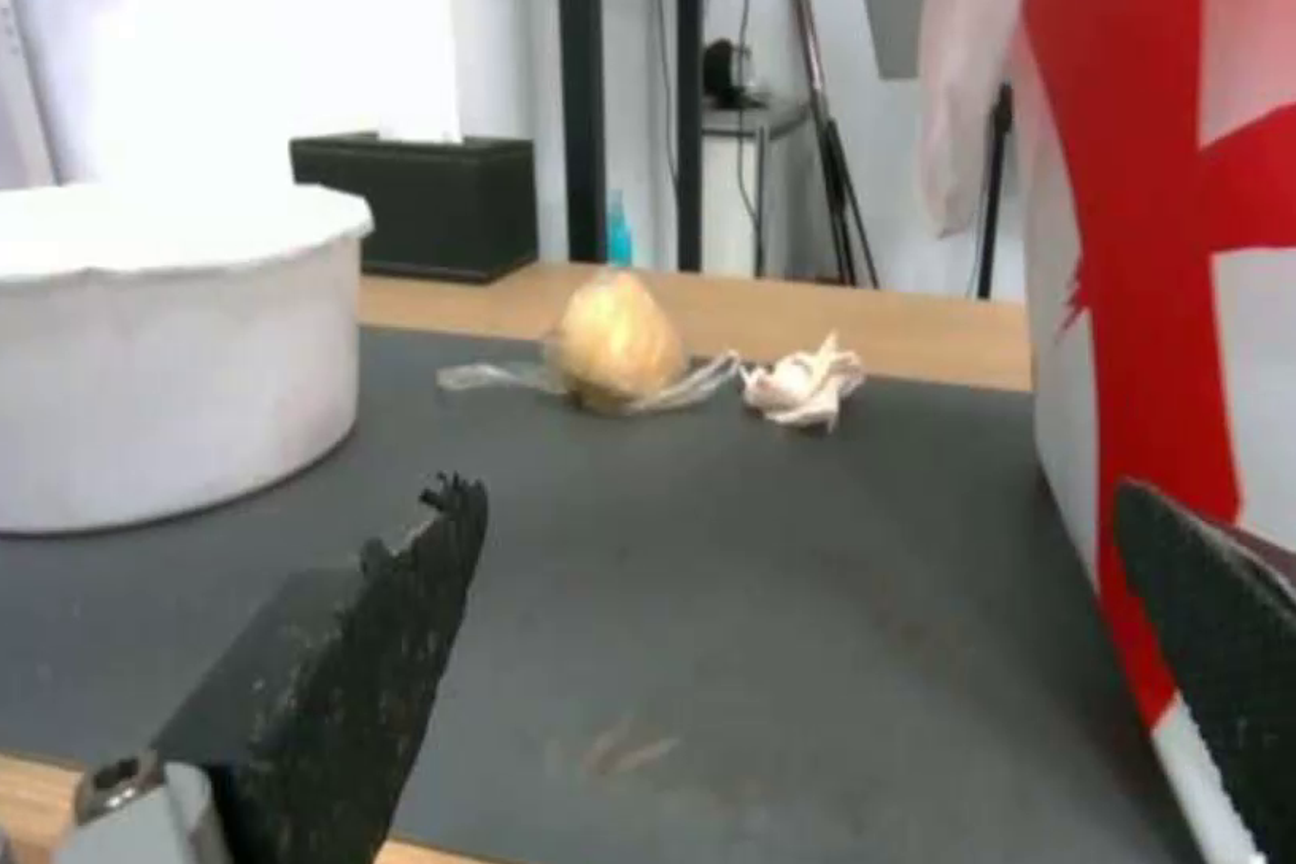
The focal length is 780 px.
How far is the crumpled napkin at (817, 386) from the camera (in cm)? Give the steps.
True span ≈ 7.5 cm
Endpoints: (756, 410), (862, 369)
Apparent span = sqrt((862 - 756)^2 + (410 - 369)^2) = 114 px
Distance = focal length * true span / apparent span = 780 * 7.5 / 114 = 51.3 cm
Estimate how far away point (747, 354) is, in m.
0.607
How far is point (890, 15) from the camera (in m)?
1.879
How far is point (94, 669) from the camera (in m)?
0.283
